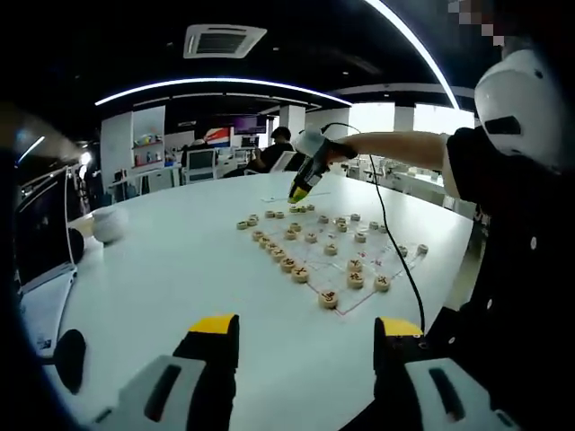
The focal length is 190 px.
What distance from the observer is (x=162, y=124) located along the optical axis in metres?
2.589

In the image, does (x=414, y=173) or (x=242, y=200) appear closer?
(x=242, y=200)

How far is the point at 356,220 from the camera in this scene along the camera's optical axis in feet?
1.668

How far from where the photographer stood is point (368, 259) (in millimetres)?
337

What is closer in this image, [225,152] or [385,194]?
[385,194]

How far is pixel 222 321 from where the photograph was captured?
3.76 inches

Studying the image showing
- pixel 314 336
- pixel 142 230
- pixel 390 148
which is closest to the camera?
pixel 314 336

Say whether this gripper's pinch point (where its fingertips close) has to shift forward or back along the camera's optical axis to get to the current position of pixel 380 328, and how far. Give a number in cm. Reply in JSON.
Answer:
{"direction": "back", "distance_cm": 3.2}

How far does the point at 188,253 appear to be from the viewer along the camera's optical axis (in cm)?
32.2

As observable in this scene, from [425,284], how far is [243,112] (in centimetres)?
709.5

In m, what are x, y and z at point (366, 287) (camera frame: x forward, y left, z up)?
(0.265, -0.097, -0.084)

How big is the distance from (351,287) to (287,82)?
494.2 cm

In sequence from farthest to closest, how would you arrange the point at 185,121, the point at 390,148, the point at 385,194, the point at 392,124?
the point at 185,121
the point at 392,124
the point at 385,194
the point at 390,148

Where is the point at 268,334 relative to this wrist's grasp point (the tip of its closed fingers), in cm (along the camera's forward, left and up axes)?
(6.4, 3.5, -6.5)

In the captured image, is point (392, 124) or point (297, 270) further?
point (392, 124)

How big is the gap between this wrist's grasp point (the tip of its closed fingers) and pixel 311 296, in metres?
0.131

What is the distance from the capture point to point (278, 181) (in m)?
0.956

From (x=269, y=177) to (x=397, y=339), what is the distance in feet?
3.560

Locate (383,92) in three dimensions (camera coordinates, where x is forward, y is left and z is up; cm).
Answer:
(342.6, -202.5, 349.0)

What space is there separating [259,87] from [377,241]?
5.318 metres

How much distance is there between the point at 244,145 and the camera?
10.263ft

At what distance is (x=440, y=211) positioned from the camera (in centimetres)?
68.1

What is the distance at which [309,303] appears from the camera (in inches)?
9.36

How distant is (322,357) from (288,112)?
21.944 ft

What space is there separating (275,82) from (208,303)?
190.30 inches

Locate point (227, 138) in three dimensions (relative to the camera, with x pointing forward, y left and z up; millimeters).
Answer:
(5583, 2550, 3215)

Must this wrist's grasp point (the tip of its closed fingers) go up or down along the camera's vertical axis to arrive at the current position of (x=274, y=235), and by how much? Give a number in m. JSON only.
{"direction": "up", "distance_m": 0.043}
